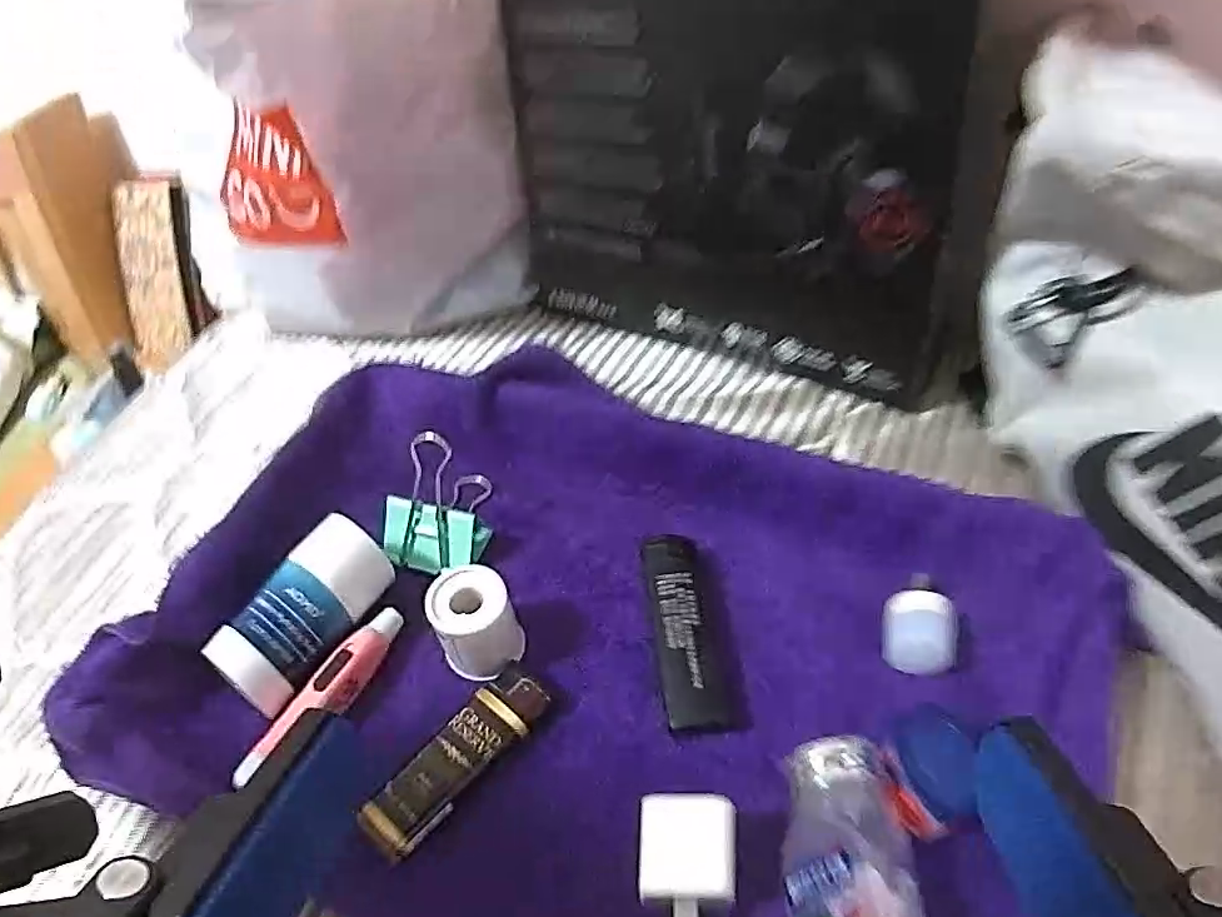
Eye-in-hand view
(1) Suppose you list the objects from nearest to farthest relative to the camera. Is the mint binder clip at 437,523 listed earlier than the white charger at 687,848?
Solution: No
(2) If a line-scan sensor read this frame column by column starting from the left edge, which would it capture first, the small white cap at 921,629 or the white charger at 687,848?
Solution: The white charger
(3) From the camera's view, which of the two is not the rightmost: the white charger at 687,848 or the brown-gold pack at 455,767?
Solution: The brown-gold pack
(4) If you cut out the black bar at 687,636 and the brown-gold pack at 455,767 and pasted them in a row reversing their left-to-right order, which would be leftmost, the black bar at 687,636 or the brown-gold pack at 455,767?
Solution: The black bar
